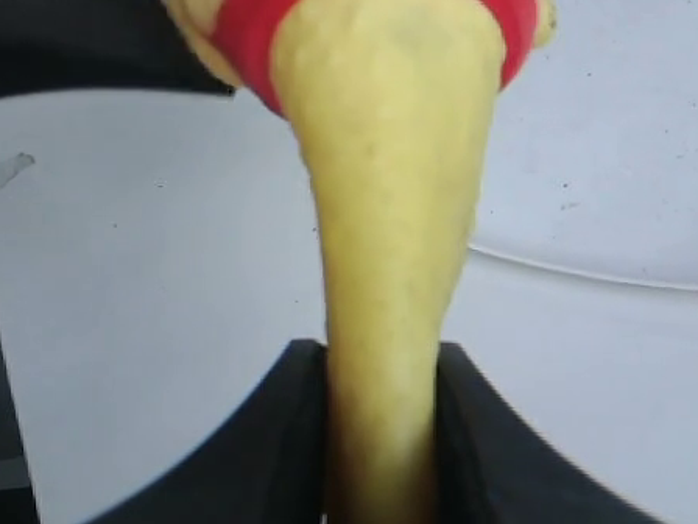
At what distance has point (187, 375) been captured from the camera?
386mm

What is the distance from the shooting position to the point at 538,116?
0.41 meters

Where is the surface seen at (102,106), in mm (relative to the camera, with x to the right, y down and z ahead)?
(-149, -94, 465)

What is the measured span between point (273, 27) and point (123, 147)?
1.181 ft

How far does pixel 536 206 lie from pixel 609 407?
0.346ft

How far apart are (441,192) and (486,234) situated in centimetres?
29.1

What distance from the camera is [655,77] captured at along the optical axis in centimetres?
41.4

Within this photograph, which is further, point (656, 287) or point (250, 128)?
point (250, 128)

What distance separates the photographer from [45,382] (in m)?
0.40

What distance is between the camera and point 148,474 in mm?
369

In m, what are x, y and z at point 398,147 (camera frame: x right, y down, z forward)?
(0.007, -0.016, 0.104)

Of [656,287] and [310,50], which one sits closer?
[310,50]

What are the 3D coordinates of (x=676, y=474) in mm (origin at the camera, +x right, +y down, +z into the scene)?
(143, 92, 340)

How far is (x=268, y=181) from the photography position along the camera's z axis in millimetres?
425

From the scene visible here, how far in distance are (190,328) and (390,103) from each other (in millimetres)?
309

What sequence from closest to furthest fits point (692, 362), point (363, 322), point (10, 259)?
1. point (363, 322)
2. point (692, 362)
3. point (10, 259)

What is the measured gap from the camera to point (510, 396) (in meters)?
0.36

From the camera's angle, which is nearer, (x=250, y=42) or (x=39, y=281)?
(x=250, y=42)

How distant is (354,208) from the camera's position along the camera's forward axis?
105 mm

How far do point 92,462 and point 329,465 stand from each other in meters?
0.30

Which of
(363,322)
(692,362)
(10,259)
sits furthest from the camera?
(10,259)

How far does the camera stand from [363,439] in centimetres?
10.3
